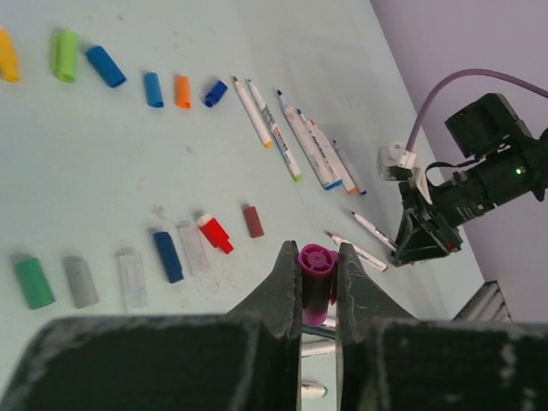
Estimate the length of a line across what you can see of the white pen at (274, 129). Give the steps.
Real span ≈ 13.2 cm
Edge pixels: (248, 79), (300, 180)
Span in pixels = √((300 - 248)² + (180 - 79)²) = 114 px
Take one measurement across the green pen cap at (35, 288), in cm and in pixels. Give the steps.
Real span ≈ 3.0 cm
Edge pixels: (24, 261), (43, 306)
Span in pixels = √((43 - 24)² + (306 - 261)²) = 49 px
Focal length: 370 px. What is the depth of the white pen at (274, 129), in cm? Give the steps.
Depth = focal length × real span / span in pixels = 370 × 13.2 / 114 = 42.8 cm
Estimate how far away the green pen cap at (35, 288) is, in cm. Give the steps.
Depth = focal length × real span / span in pixels = 370 × 3.0 / 49 = 22.7 cm
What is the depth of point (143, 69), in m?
0.335
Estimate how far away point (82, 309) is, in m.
0.243
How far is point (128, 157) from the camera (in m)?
0.298
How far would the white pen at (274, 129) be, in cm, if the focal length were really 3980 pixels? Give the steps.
Depth = focal length × real span / span in pixels = 3980 × 13.2 / 114 = 460.8 cm
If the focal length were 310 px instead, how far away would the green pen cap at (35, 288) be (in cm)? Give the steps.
Depth = focal length × real span / span in pixels = 310 × 3.0 / 49 = 19.0 cm
